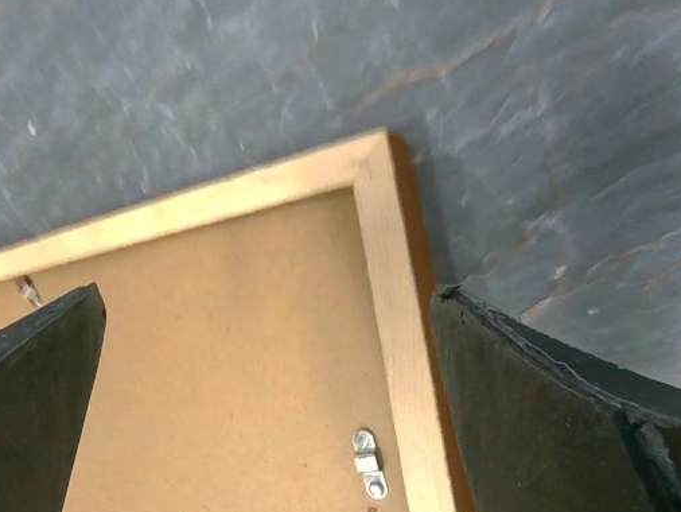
Estimate how far the metal clip at x=368, y=462 sits to the left or right of the gripper tips. I need it in cm. Format: JSON Positive means right.
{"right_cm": 3.6}
camera to the metal clip at x=368, y=462 distance pls
I need it in cm. Format: JSON
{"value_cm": 20.5}
